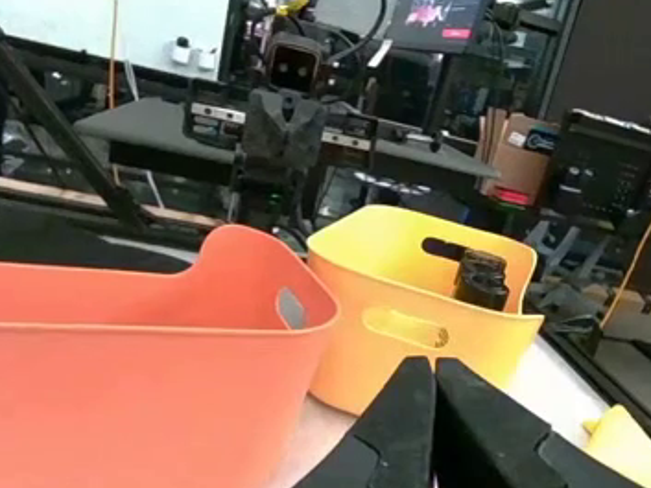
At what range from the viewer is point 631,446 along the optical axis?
439 millimetres

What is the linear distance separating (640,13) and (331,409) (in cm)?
333.1

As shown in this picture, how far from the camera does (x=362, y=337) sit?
0.421 m

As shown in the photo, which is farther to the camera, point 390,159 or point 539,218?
point 539,218

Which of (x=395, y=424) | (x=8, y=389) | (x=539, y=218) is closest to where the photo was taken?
(x=395, y=424)

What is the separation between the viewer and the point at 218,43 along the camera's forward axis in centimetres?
308.1

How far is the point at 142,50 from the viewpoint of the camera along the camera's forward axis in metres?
3.059

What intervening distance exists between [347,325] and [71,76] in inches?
120.76

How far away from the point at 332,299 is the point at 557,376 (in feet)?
1.238

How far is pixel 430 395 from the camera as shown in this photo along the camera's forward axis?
0.085 meters

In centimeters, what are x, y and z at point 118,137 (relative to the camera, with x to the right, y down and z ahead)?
(-36.6, -18.9, 111.9)

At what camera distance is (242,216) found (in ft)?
2.468

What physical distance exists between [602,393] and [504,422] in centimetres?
58.9

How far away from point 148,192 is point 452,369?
1074 millimetres

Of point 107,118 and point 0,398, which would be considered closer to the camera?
point 0,398

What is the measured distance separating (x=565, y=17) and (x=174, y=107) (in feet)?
7.902

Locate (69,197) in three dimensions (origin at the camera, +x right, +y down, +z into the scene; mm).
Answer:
(-325, -57, 800)

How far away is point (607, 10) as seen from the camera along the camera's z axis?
3031mm

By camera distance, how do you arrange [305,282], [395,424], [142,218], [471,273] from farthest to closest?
[142,218] → [471,273] → [305,282] → [395,424]

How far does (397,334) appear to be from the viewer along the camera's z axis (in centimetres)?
40.9

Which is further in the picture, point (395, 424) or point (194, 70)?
point (194, 70)

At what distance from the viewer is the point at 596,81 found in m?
3.088

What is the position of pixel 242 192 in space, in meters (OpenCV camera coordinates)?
(-0.099, -0.062, 0.753)
